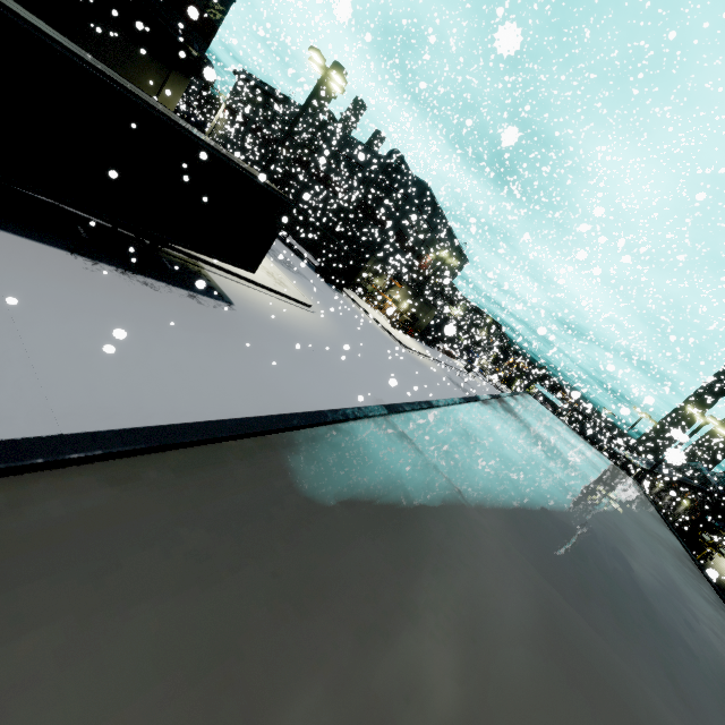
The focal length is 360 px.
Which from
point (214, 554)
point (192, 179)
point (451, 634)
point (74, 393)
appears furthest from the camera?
point (192, 179)

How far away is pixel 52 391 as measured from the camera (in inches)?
208

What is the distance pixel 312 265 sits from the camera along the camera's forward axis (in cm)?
4106

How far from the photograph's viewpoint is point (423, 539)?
114 cm

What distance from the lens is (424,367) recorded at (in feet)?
112

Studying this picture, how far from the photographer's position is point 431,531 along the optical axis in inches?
47.3

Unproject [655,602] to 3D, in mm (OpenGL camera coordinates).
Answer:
(1655, -1354, -2049)

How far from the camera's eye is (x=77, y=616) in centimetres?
49

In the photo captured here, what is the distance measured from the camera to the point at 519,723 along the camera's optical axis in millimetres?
803

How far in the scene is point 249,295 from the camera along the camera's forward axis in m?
15.8

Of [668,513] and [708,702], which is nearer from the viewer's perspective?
[708,702]

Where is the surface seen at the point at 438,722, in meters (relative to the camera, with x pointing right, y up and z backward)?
(0.15, -0.69, -0.69)

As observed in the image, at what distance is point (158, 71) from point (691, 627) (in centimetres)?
2679

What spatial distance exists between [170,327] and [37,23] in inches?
243

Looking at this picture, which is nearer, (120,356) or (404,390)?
(120,356)

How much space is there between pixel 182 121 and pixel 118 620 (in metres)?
12.7

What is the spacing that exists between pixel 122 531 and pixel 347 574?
18.9 inches

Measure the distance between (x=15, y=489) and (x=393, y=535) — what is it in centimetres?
86

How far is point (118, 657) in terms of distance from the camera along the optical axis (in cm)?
49

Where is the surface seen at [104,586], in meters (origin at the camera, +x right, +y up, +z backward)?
(-0.38, -0.33, -0.54)

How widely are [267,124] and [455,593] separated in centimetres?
6612

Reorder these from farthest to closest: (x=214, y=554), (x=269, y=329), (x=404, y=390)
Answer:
(x=404, y=390)
(x=269, y=329)
(x=214, y=554)

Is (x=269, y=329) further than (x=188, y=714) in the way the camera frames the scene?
Yes
